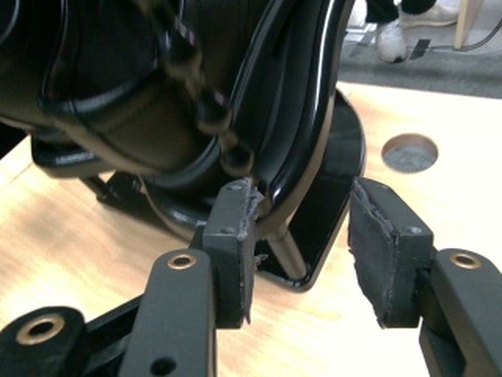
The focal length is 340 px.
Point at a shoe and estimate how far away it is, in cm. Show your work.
Position in the image: (389, 43)
Endpoints: (391, 22), (391, 62)
Span in pixels = 62 - 22 = 40 px
Actual span ≈ 16.8 cm
Depth = focal length * actual span / span in pixels = 340 * 16.8 / 40 = 142.8 cm
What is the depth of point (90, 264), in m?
0.341
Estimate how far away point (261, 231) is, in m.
0.190
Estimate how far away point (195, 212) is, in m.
0.197
